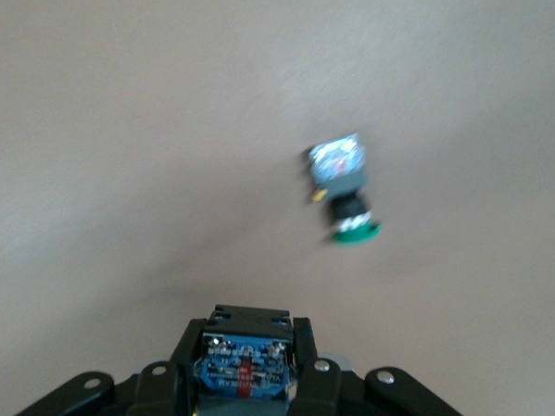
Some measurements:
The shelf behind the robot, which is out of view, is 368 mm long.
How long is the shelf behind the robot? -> The shelf behind the robot is 368 mm long.
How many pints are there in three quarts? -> There are six pints in three quarts.
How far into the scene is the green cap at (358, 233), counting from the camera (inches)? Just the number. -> 10.6
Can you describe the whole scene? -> A black mechanical gripper with a blue electronic part marked in red reaches in from the bottom edge. Beyond it, a small, blurry object with a shiny bluish part, a dark middle and a green end is seen against a plain, pale grey-beige surface. Soft shadows fall across the surface.
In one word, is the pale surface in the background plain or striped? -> Plain
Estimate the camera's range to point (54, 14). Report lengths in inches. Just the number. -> 10.1
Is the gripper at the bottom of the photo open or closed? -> It can't be clearly determined
